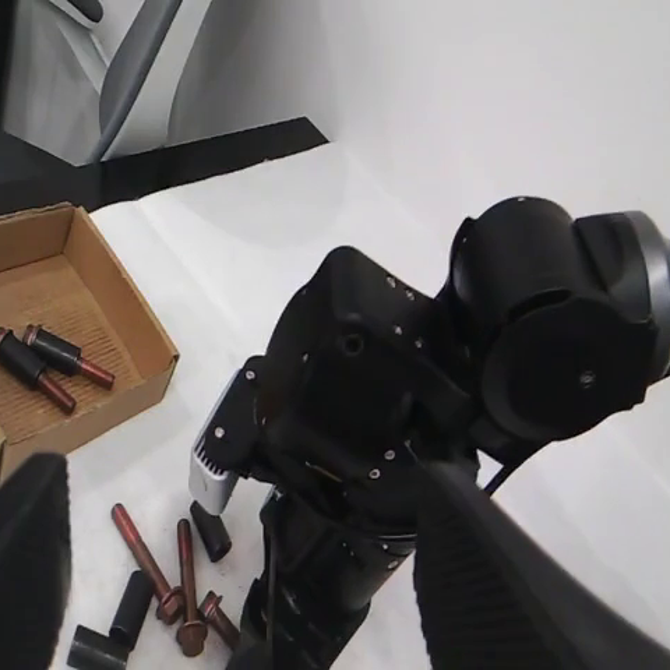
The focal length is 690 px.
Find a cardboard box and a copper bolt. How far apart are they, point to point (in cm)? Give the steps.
Cardboard box: at (41, 265), depth ≈ 51.6 cm
Copper bolt: at (172, 603), depth ≈ 37.4 cm
Gap in the image plane ≈ 22.1 cm
Depth gap = 51.6 − 37.4 = 14.2 cm
Straight-line distance = √(gap in the image plane² + depth gap²) = √(22.1² + 14.2²) = 26.3 cm
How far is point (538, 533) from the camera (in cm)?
9.5
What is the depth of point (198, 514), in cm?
41.5
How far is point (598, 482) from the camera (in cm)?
57.7
